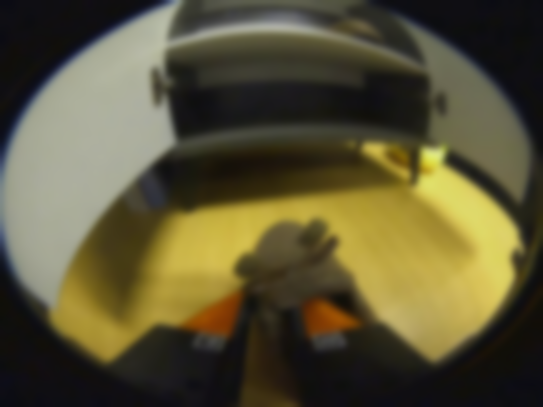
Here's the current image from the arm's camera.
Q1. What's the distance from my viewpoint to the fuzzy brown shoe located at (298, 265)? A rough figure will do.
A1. Approximately 12 cm

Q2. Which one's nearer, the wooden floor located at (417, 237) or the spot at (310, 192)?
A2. The wooden floor located at (417, 237)

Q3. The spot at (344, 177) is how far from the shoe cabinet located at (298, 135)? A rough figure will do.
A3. Approximately 19 cm

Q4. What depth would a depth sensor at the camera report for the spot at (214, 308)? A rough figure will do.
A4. Approximately 10 cm

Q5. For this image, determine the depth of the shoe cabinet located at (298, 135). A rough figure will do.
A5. Approximately 19 cm

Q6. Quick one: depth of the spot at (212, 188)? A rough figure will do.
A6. Approximately 33 cm

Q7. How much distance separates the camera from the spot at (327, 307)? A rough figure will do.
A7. Approximately 10 cm

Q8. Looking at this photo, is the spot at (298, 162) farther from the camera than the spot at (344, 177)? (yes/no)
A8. Yes

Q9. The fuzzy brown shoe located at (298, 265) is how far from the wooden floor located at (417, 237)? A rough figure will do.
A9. Approximately 21 cm

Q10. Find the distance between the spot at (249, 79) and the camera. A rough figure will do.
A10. Approximately 35 cm

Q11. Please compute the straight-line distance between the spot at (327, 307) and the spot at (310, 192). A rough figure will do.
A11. Approximately 23 cm

